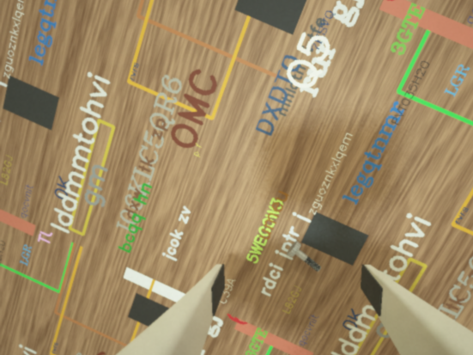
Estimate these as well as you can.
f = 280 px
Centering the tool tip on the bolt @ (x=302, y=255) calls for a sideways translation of 0.006 meters to the right.
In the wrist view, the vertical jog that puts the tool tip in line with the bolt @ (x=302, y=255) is 0.007 meters up.
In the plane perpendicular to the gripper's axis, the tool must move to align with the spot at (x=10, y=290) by 0.192 meters to the left and 0.029 meters down.
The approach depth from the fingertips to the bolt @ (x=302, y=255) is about 0.011 meters.
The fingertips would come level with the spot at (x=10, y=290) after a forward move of 0.040 meters.
